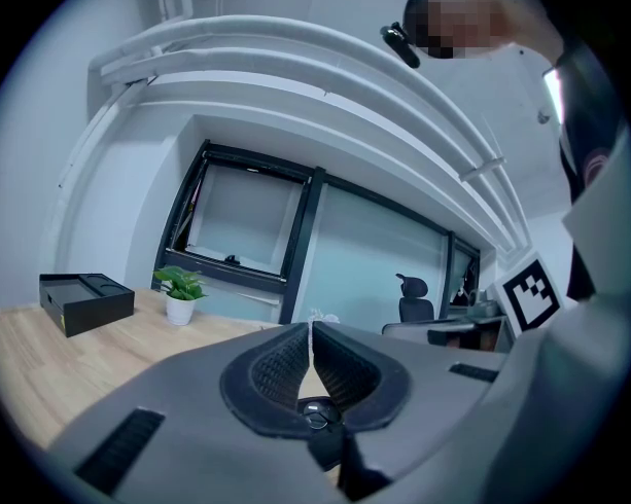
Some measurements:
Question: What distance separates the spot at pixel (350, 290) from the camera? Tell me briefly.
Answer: About 1187 mm from the camera.

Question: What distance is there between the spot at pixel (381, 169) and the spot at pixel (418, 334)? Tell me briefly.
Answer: Around 1104 mm, point to point.

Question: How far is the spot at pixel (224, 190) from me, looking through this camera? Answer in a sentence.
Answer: It's about 1045 mm away.

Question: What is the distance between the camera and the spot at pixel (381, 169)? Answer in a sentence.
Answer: The spot at pixel (381, 169) sits about 942 mm away.

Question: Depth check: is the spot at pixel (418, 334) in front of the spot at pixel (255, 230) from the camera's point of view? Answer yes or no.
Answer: Yes

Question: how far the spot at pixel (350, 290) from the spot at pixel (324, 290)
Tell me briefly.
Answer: Estimated: 213 mm.

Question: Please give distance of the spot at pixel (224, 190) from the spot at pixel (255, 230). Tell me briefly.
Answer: Approximately 407 mm.

